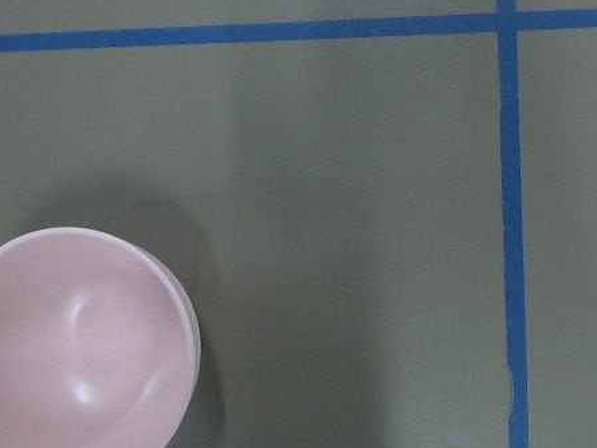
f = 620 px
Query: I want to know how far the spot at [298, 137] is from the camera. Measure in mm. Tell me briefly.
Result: From the lens, the spot at [298, 137] is about 331 millimeters away.
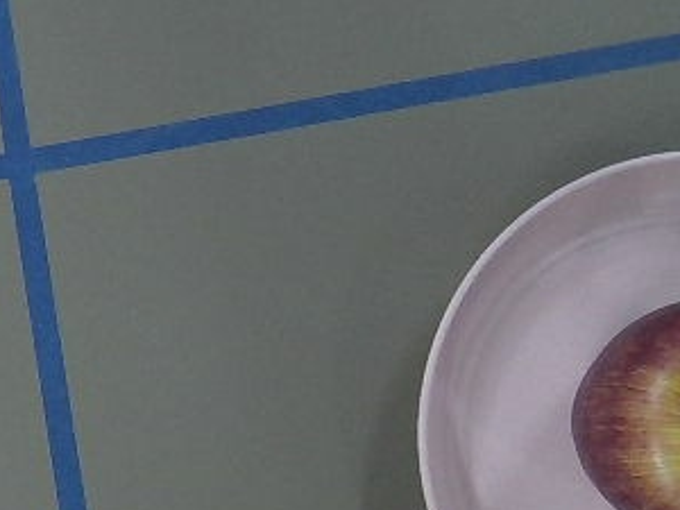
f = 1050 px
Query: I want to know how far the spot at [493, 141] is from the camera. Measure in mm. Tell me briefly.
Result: From the lens, the spot at [493, 141] is about 410 millimeters away.
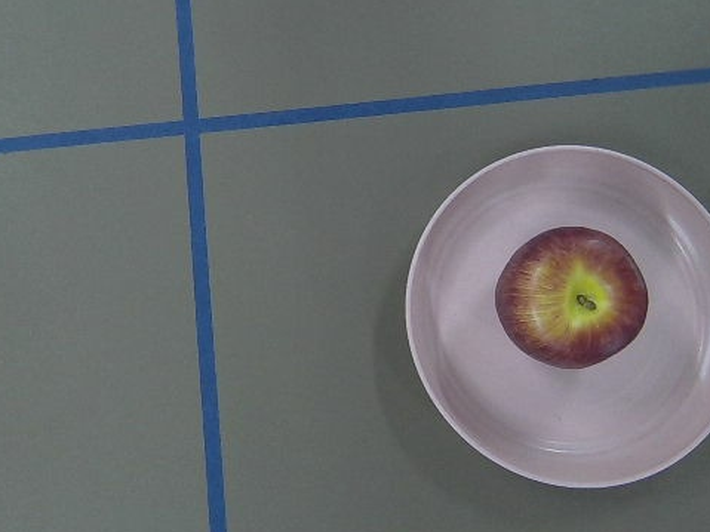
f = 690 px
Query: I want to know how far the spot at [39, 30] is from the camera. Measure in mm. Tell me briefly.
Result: From the lens, the spot at [39, 30] is about 456 millimeters away.
